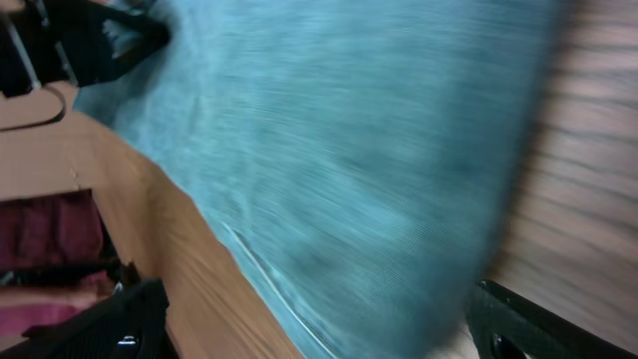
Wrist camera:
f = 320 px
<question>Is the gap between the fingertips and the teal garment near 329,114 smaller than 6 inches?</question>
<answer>Yes</answer>
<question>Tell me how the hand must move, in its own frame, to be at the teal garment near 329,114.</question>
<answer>0.2 inches to the right, 1.5 inches up, 2.6 inches forward</answer>
